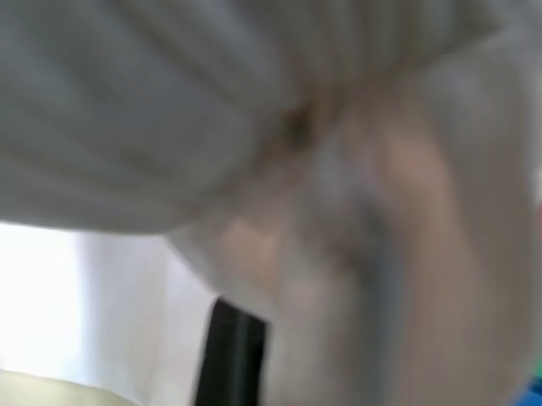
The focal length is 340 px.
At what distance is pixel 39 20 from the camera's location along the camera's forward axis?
7.4 cm

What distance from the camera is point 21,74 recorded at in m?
0.077

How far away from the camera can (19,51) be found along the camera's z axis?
0.074 metres

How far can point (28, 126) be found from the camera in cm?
8.4
